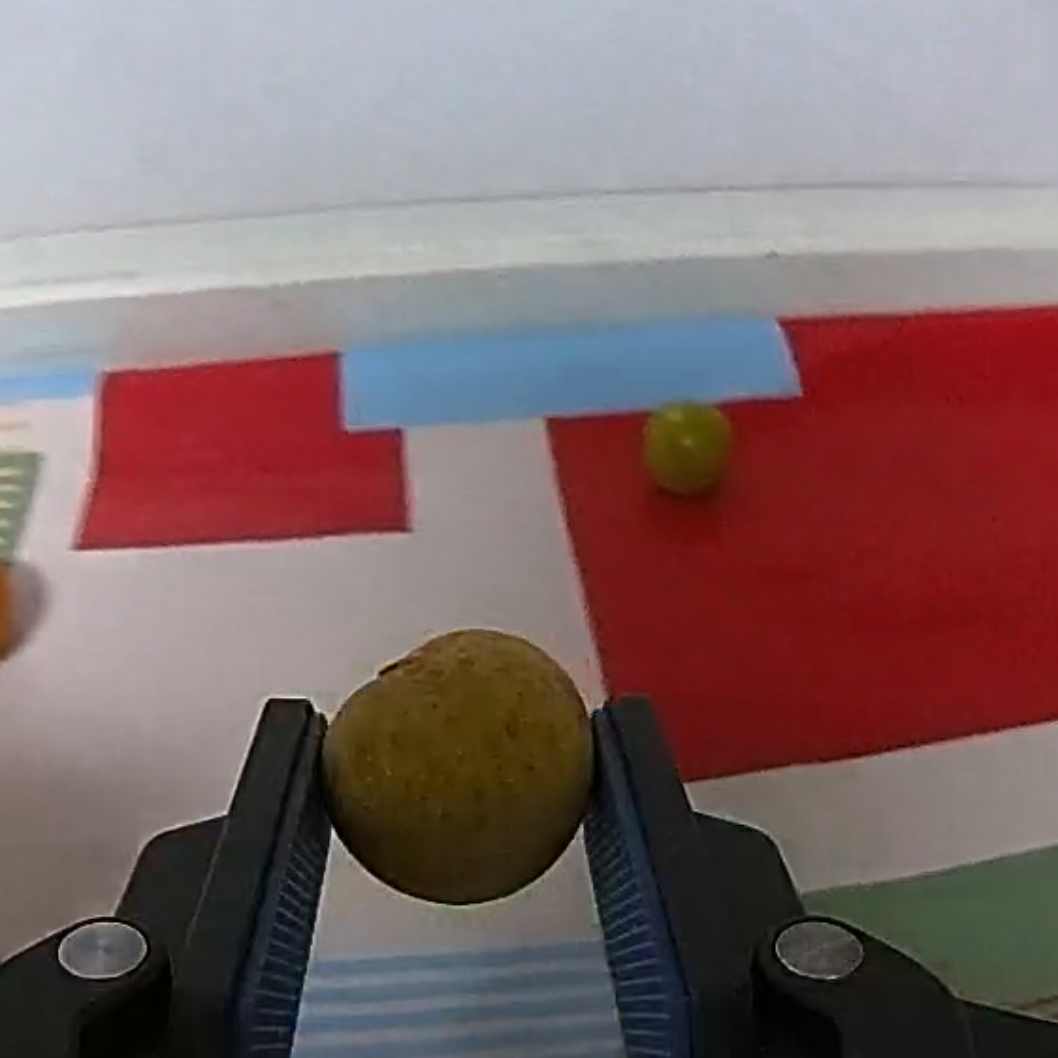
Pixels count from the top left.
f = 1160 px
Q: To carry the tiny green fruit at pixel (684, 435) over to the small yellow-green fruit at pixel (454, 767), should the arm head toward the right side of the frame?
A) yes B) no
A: B)
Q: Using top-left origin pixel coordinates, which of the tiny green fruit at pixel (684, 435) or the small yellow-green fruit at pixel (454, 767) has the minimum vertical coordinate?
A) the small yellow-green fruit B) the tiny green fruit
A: B)
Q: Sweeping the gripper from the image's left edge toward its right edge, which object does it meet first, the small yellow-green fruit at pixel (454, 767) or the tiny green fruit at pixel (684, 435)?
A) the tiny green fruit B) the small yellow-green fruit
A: B)
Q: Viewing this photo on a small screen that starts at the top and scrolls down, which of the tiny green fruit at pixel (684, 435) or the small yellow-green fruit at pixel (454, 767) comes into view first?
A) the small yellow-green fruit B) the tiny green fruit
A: B)
